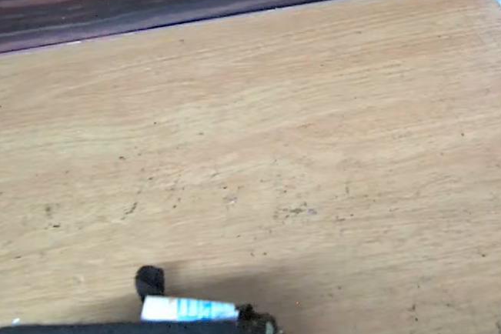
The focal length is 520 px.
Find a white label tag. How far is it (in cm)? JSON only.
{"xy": [161, 306], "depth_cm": 15.9}
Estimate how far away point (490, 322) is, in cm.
21.8
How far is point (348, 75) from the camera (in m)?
0.37
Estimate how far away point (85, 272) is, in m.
0.25
